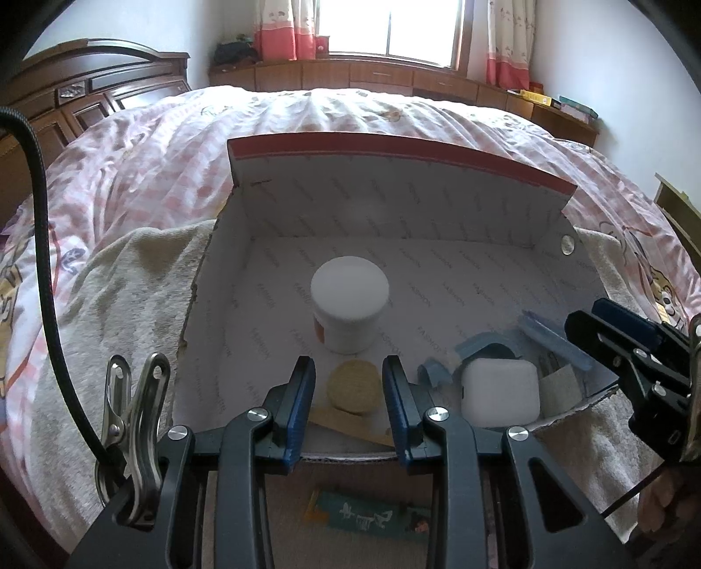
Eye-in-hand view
What's the range from the camera to the round wooden disc at (354, 388)? No need to be exact.
~138 millimeters
Say how far the white jar at (350, 302) is from the green packet at (364, 517). No need to be exact.
~112 millimeters
If you measured straight from the flat wooden stick at (350, 425) to the white cardboard box at (394, 145) with a ruler, what would you get? No need to be exact.
~166 millimeters
What's the range from the camera to the flat wooden stick at (350, 425)? No need to be exact.
~125 millimeters
